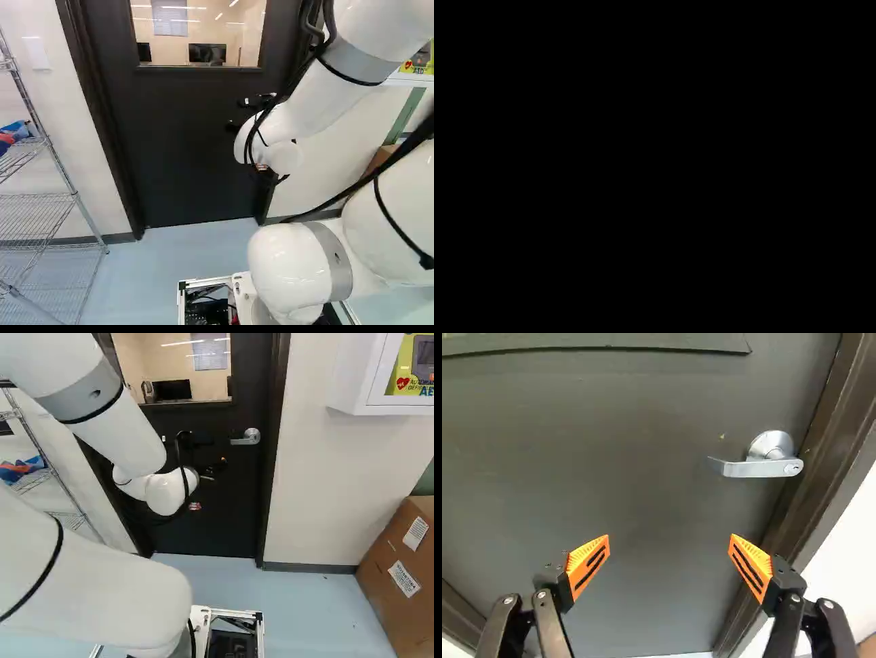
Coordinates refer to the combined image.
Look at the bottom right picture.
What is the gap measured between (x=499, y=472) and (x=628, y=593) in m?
0.436

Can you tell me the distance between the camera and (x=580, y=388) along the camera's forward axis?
0.785 feet

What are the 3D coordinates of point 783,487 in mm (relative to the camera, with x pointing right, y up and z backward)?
(254, 32, -343)

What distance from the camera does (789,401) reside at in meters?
0.261

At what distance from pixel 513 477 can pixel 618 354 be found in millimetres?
281

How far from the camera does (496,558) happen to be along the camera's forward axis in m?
0.402

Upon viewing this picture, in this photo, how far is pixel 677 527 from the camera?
0.381m

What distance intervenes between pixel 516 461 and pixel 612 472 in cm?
16.7

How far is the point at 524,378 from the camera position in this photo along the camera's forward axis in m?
0.229

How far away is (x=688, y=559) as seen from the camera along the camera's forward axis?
0.440 m

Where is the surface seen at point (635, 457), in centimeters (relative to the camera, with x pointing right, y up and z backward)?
(-5.3, 8.1, -29.5)

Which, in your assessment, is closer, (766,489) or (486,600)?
(766,489)

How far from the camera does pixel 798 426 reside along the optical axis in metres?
0.282

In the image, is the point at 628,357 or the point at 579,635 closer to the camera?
the point at 628,357

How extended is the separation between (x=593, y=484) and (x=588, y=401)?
14.1 cm

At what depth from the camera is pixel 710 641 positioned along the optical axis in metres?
0.731

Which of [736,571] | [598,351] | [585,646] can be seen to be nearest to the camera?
[598,351]
